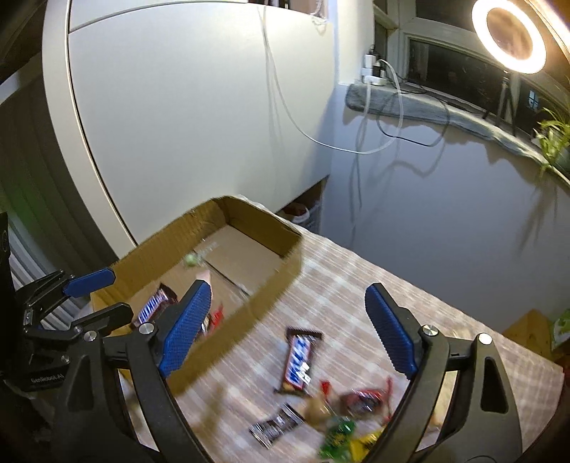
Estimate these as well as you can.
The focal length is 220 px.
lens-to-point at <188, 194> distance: 36.5 cm
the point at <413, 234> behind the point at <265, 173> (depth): 12.9 cm
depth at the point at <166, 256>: 29.0 cm
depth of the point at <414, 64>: 83.1 cm
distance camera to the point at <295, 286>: 27.8 cm
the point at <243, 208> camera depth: 31.9 cm
